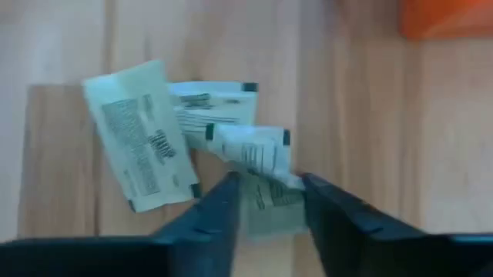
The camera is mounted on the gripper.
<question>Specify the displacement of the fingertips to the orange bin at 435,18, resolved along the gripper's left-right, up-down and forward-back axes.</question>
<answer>right 5.6 cm, then up 6.5 cm, then forward 0.4 cm</answer>
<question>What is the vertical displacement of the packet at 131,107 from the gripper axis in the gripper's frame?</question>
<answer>up 3.2 cm</answer>
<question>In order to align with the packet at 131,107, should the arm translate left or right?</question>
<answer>left</answer>
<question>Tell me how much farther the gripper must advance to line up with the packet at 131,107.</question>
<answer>0.6 cm</answer>
